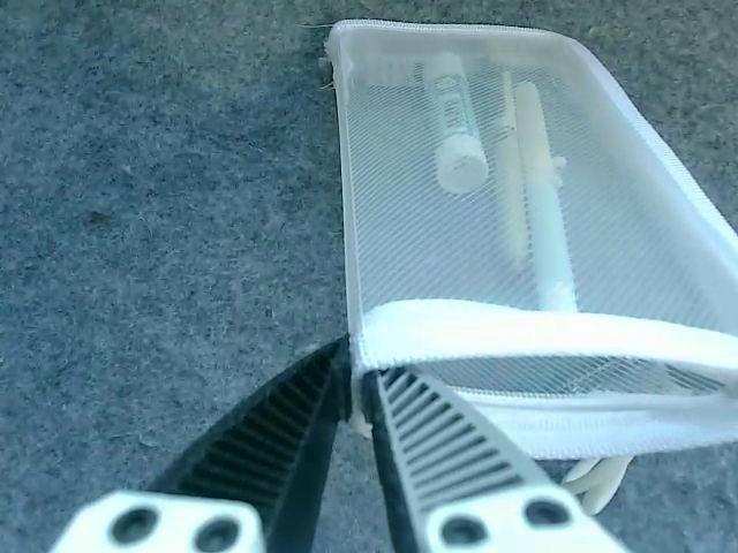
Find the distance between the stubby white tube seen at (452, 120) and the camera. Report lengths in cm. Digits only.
24.8

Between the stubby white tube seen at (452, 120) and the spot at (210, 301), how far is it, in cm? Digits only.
14.7

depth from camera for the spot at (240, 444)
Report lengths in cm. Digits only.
9.2

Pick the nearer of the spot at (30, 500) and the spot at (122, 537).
spot at (122, 537)

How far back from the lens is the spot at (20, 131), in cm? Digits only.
27.5

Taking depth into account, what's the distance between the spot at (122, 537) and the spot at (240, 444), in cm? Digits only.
2.6

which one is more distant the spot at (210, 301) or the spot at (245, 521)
spot at (210, 301)

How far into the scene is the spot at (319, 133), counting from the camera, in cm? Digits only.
27.0

